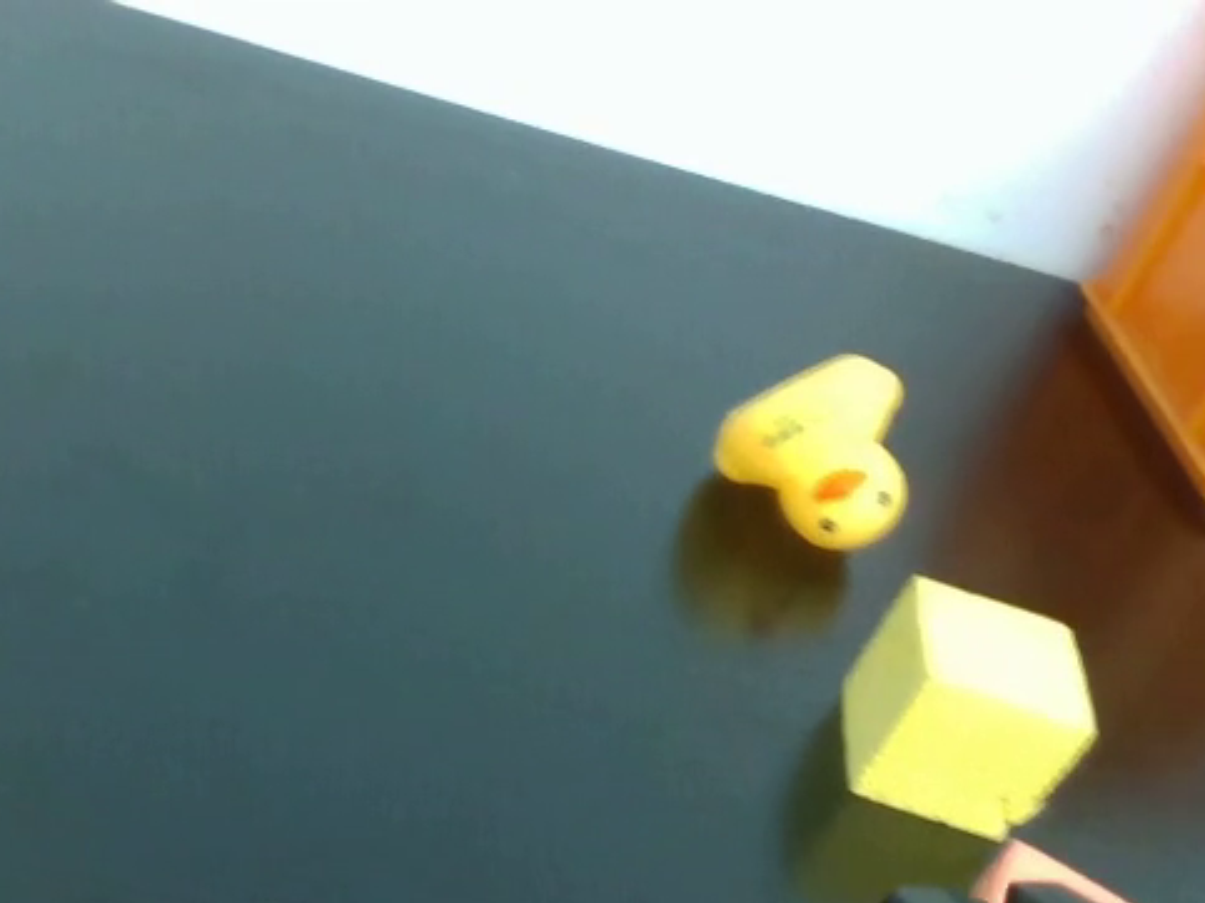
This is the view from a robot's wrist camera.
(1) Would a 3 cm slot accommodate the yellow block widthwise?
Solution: no
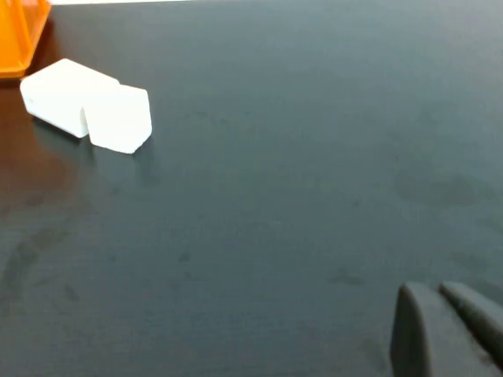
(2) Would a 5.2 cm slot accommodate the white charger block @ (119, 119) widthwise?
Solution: yes
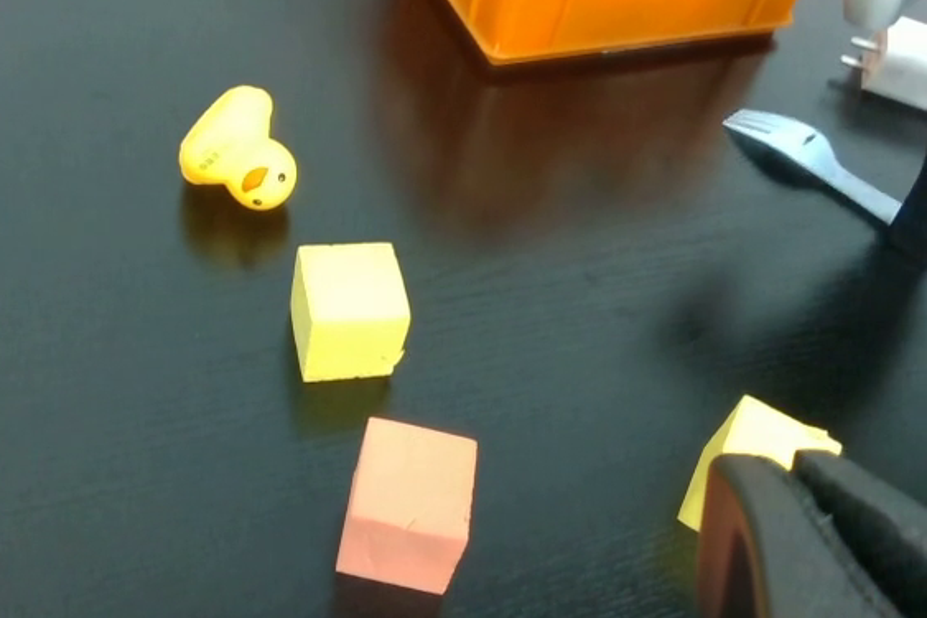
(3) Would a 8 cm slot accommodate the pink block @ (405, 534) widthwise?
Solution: yes
